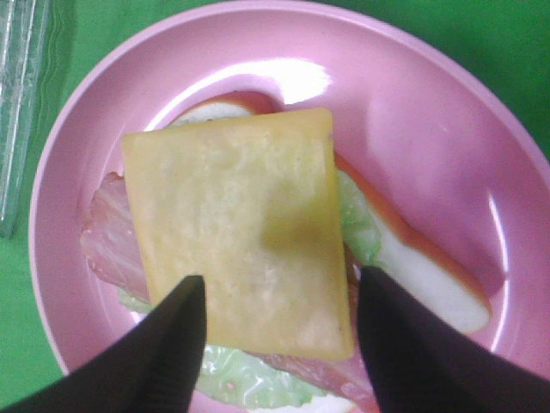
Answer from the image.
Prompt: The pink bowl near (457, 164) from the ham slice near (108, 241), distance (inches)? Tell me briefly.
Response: It comes to 5.5 inches.

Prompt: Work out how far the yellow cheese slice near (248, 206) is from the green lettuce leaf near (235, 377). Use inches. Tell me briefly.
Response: Just about 3.0 inches.

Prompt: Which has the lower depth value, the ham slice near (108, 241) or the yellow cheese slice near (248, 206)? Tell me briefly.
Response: The yellow cheese slice is closest.

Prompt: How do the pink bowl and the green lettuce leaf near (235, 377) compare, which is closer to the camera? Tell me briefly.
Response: Pretty sure it's the pink bowl.

